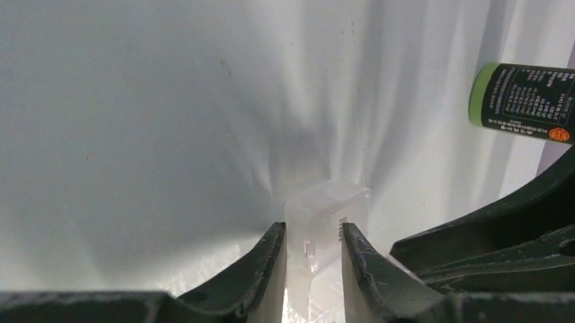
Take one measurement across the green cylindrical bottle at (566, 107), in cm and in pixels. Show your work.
Physical span ≈ 4.6 cm
Edge pixels: (564, 141), (570, 69)
Span in the image = √((570 - 564)² + (141 - 69)²) = 72 px
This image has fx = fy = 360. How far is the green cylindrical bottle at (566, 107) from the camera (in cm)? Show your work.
Distance from the camera = focal length · physical span / span in the image = 360 · 4.6 / 72 = 23.0 cm
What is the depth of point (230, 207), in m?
0.133
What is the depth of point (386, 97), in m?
0.184
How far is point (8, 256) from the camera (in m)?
0.087
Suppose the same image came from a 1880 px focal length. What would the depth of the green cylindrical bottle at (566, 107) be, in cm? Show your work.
Distance from the camera = focal length · physical span / span in the image = 1880 · 4.6 / 72 = 120.1 cm
